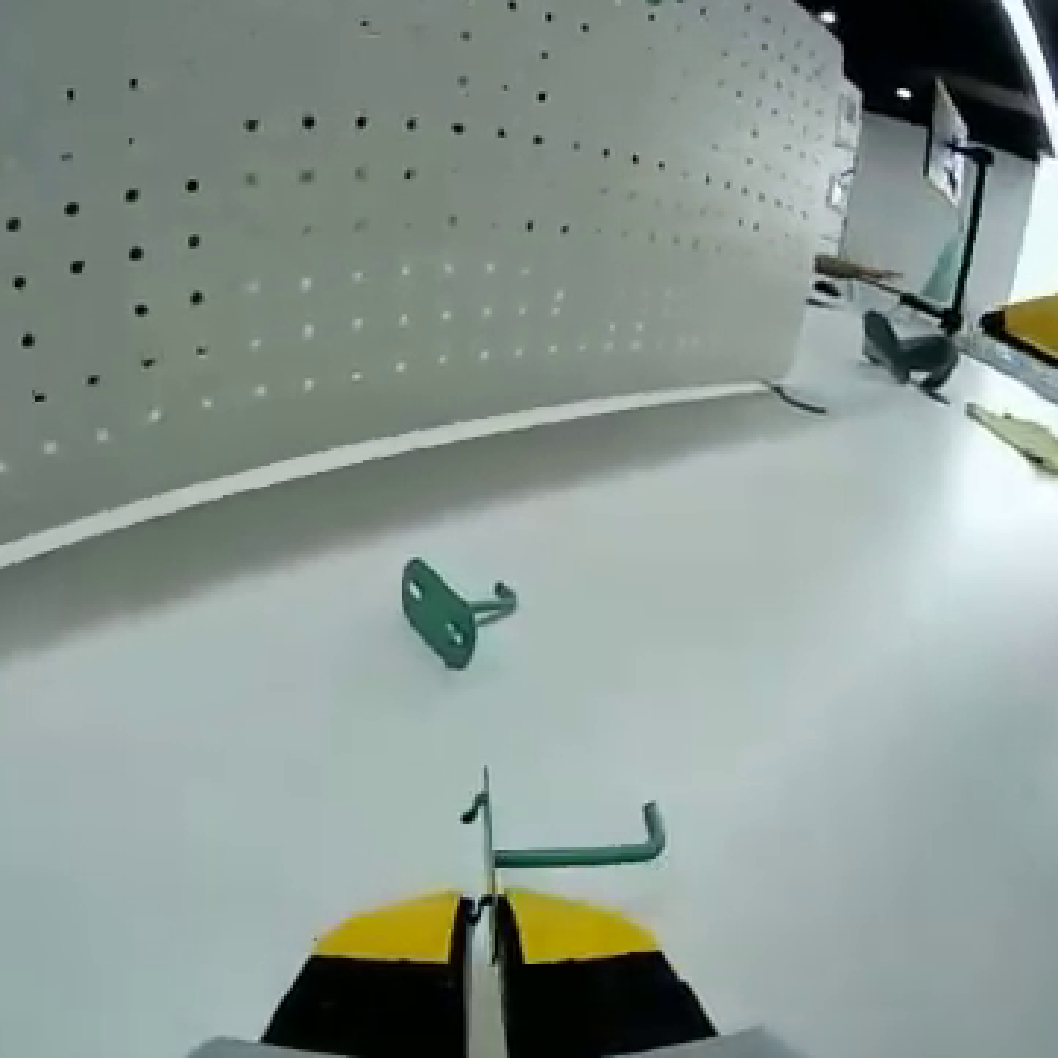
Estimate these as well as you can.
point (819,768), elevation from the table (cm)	0.0
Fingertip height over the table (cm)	3.3
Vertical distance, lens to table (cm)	15.0
